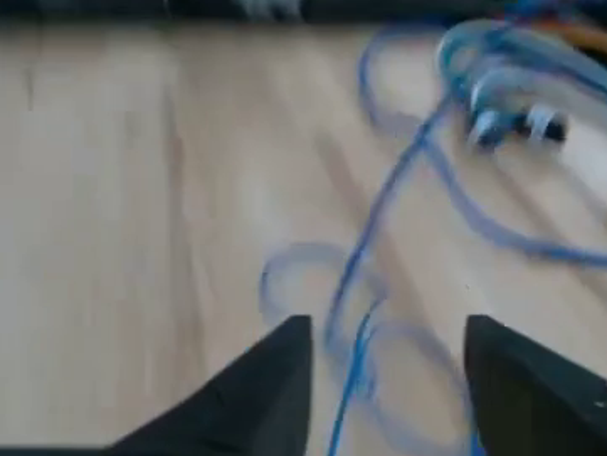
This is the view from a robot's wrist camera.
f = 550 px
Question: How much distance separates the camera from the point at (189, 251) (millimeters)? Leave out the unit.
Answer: 292

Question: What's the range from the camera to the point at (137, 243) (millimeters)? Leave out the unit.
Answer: 293

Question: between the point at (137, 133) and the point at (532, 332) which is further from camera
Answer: point at (137, 133)

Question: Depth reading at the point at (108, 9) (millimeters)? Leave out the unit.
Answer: 473

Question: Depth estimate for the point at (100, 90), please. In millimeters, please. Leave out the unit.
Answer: 406

